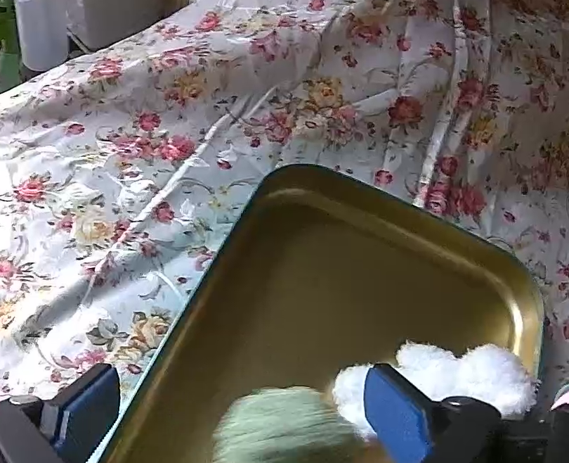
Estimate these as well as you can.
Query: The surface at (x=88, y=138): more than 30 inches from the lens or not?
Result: No.
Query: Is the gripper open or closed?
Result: It is open.
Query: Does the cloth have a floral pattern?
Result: Yes, the cloth is printed with flowers.
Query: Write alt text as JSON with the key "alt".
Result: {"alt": "A gripper over a gold-coloured tray holding a fluffy white item and a blurred pale green item, on a floral cloth."}
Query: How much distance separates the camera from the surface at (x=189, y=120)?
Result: 14.8 inches.
